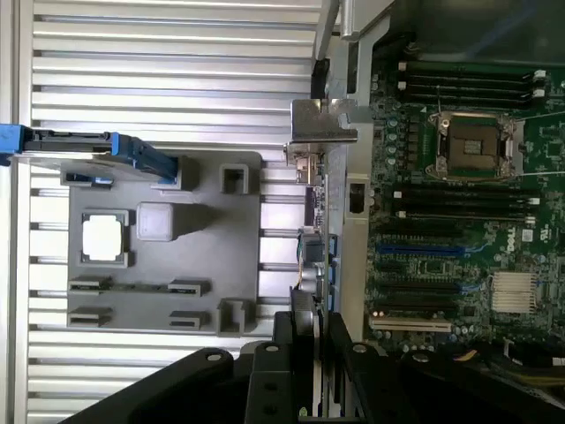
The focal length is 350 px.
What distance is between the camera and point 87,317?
0.374 metres

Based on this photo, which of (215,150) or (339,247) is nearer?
(339,247)

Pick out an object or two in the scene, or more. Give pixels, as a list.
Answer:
- gpu (311, 248)

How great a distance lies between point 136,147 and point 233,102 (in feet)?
0.579

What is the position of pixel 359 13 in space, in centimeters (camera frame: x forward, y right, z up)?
(23.1, 5.2, 13.6)

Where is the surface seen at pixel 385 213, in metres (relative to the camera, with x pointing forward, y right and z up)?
(0.380, 0.113, 0.003)

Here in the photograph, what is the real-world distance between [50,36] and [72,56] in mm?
34

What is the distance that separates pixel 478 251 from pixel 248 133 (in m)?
0.288

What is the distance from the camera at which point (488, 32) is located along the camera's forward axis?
1.042 ft

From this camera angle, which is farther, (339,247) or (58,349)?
(58,349)

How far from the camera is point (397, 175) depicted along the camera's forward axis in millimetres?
379

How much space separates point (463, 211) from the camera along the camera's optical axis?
37.8 centimetres

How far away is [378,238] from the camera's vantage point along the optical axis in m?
0.381

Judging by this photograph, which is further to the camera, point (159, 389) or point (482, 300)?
point (482, 300)

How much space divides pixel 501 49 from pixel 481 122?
0.073 m

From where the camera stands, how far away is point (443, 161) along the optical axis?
374 millimetres

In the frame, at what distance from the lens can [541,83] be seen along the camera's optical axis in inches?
14.18

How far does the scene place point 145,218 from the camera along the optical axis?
255 mm
